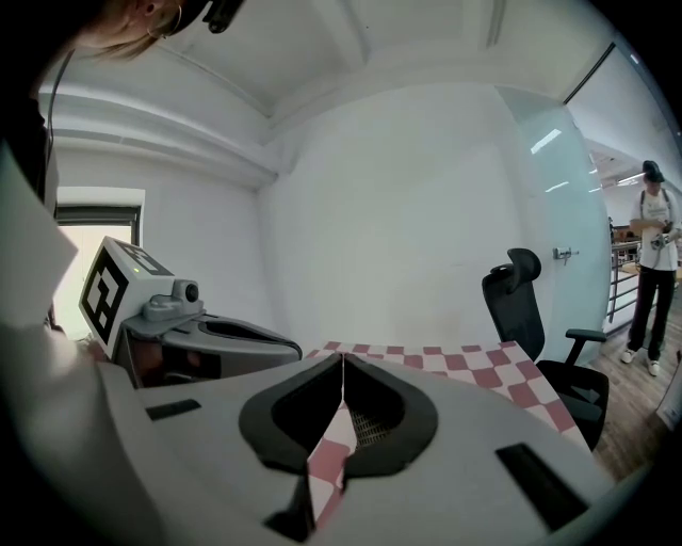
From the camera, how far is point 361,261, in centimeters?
116.4
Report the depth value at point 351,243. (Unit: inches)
46.4
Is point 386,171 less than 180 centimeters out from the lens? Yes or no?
yes
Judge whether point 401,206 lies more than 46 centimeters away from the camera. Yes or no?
yes
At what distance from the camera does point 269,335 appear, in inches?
5.2
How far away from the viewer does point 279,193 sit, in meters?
1.374
